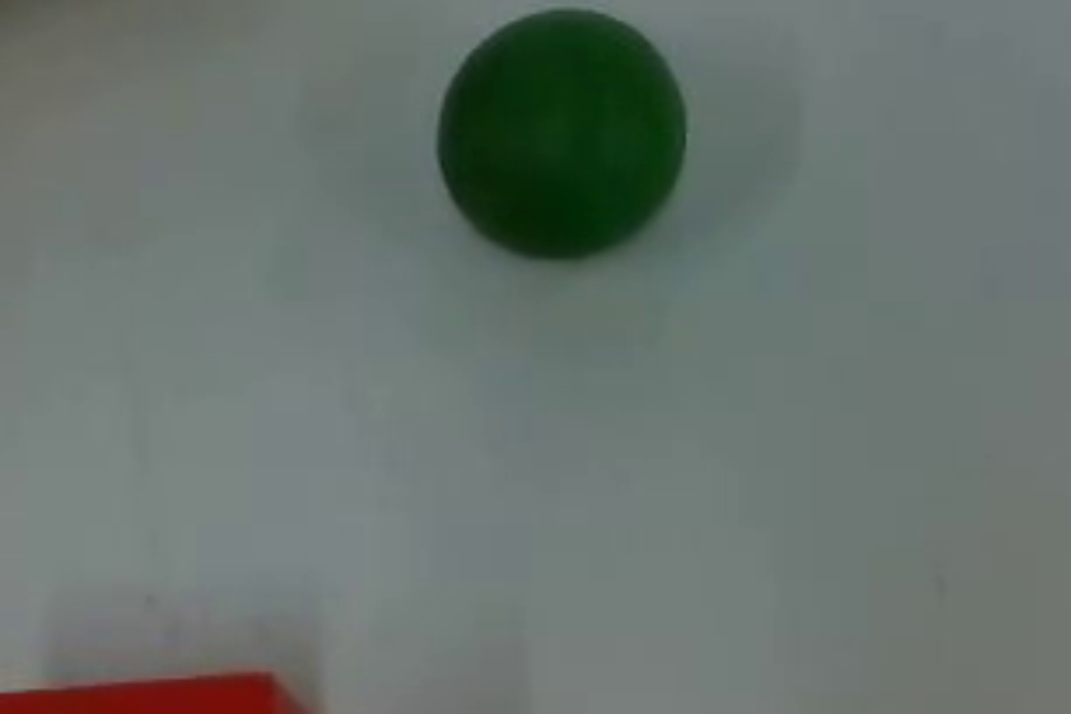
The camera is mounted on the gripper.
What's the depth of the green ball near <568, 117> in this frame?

Looks like 0.359 metres.

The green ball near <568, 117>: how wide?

About 0.042 metres.

